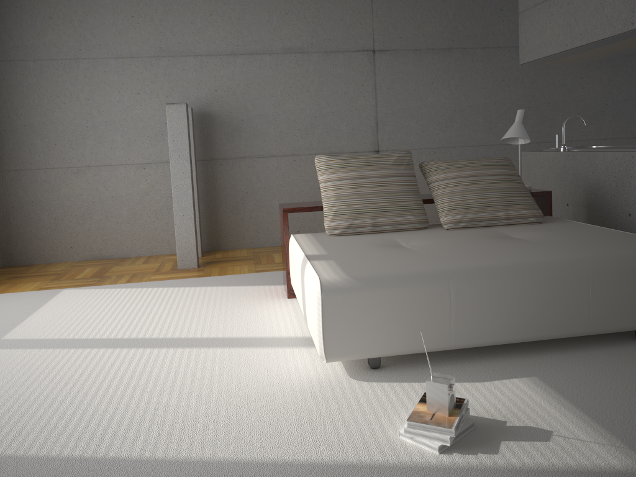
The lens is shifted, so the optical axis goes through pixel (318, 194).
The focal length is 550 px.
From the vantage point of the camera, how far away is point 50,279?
216 inches

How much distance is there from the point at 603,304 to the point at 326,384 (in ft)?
5.06

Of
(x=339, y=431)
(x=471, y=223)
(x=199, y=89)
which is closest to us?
(x=339, y=431)

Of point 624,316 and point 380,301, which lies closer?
point 380,301

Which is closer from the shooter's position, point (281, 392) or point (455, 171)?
point (281, 392)

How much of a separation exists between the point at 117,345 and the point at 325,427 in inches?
68.2

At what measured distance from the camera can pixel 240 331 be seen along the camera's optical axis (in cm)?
360

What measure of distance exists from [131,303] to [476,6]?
209 inches

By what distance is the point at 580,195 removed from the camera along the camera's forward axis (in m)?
5.09

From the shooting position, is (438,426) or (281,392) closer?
(438,426)

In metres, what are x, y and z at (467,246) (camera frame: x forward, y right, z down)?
(3.40, 0.92, 0.32)

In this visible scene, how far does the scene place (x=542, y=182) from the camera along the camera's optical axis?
5.71m

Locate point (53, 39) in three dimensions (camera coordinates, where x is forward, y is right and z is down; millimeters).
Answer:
(6164, -2974, -1742)

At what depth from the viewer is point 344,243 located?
3702 mm

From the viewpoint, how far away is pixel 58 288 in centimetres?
507

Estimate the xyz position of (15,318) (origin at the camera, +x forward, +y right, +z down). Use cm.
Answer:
(415, -229, 94)

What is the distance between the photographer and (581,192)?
5063 mm

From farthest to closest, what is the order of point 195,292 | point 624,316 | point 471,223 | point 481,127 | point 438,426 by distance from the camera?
point 481,127 → point 195,292 → point 471,223 → point 624,316 → point 438,426

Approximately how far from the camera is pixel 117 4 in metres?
6.23

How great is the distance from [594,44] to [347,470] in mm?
4378

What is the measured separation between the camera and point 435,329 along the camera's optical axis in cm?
282

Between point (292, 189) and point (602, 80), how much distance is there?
14.1 ft

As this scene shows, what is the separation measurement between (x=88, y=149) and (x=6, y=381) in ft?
12.4
